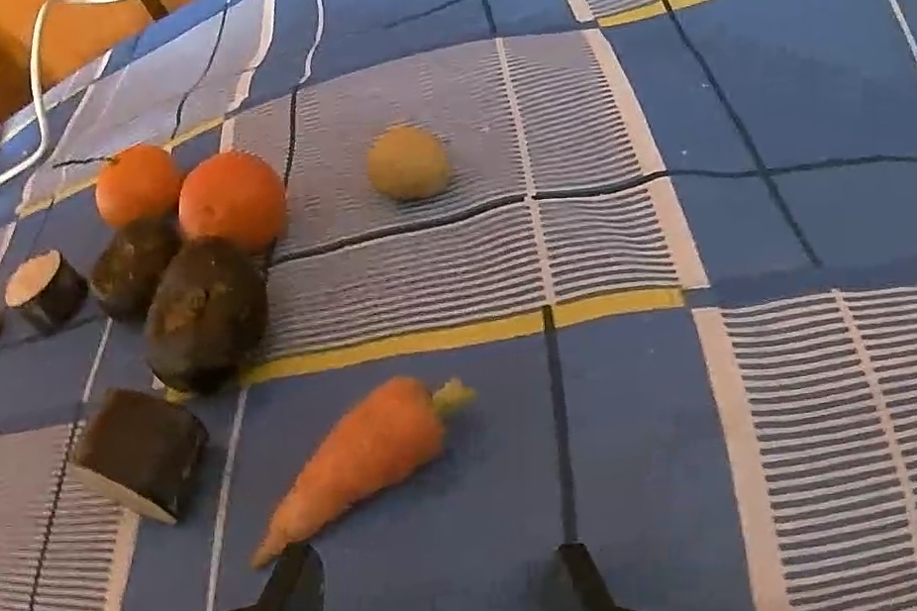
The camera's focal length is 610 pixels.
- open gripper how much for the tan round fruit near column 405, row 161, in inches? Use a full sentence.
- The tan round fruit near column 405, row 161 is approximately 1.0 inches in width.
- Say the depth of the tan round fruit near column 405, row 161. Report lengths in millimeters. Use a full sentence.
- The range from the camera to the tan round fruit near column 405, row 161 is 181 millimeters.
